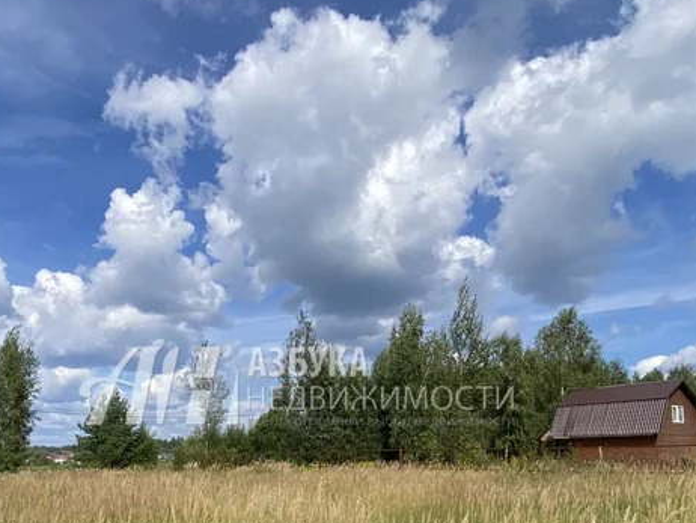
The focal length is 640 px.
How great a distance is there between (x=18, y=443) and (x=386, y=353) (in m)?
18.9

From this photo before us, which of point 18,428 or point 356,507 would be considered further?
point 18,428

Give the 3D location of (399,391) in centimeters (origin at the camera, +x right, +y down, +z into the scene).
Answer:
(199, 539, 2525)

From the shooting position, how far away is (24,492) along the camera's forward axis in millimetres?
8186

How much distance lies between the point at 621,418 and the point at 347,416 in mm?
16415

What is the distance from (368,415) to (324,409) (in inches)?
68.2

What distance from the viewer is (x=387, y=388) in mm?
25477

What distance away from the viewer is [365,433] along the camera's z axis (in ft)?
79.0

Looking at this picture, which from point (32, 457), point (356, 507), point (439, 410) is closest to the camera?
point (356, 507)

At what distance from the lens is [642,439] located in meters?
31.5

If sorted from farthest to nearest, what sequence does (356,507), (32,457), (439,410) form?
1. (32,457)
2. (439,410)
3. (356,507)

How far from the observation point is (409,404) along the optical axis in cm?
2484

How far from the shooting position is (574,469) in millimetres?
13661

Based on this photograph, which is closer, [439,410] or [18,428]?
[439,410]

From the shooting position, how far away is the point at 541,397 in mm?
37019

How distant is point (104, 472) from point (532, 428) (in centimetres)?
2736

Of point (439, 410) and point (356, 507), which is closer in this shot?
point (356, 507)

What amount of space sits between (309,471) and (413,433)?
9.27 meters

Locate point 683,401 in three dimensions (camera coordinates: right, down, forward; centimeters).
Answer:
(1769, 788, 3483)

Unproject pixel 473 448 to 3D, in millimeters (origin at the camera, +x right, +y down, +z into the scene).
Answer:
(4539, 7022, 22958)

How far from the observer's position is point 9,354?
3093 centimetres

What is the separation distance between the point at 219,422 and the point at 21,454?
10.0 metres

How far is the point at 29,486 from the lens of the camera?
8905 millimetres
